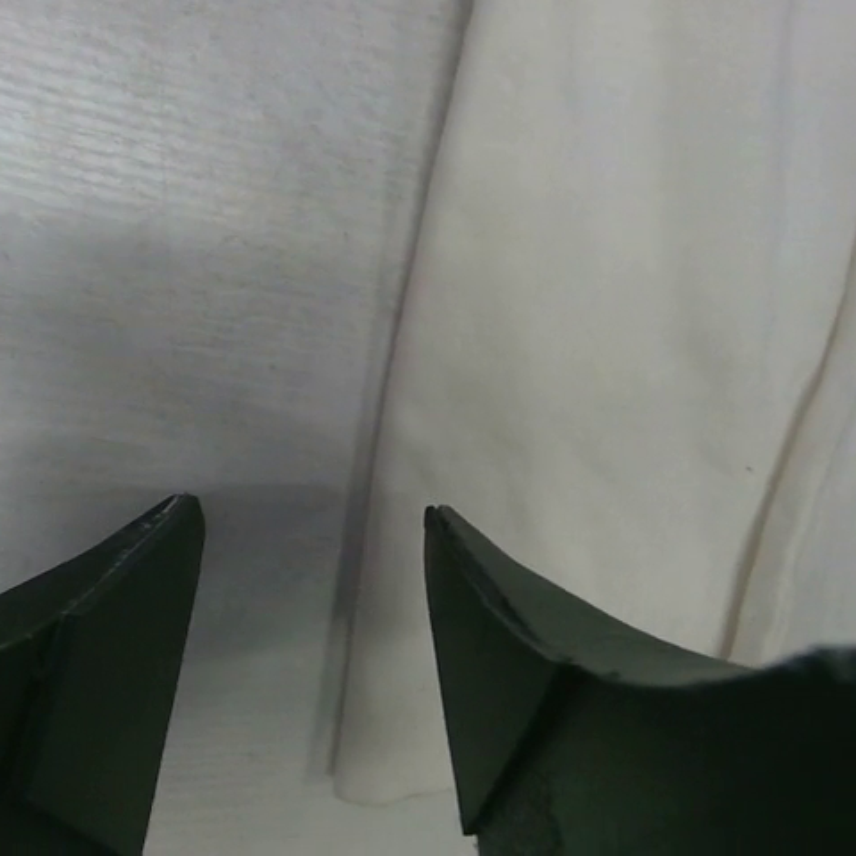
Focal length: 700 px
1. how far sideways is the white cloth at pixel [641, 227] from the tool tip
right 78 millimeters
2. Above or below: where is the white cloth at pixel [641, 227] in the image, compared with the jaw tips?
above
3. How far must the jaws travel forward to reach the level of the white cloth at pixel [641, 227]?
64 millimeters
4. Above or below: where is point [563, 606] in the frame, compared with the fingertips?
below
